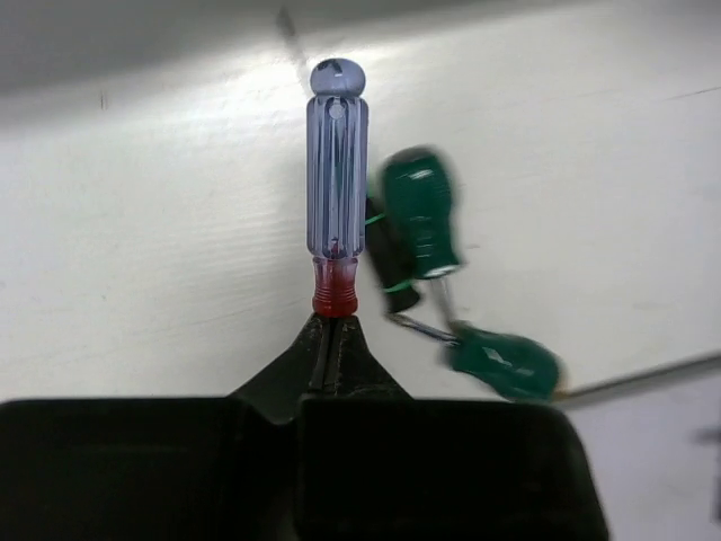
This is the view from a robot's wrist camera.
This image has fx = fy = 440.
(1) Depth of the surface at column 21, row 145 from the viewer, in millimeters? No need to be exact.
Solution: 192 mm
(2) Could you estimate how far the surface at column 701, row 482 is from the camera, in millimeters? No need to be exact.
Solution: 293 mm
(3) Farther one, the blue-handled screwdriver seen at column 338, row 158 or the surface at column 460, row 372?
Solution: the surface at column 460, row 372
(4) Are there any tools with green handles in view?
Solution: Yes, there are tools with green handles lying on the surface.
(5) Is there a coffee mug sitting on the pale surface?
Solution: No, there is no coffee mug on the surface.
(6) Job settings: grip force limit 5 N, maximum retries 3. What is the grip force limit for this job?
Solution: 5 N
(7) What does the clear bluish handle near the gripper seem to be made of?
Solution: It seems to be made of translucent plastic.
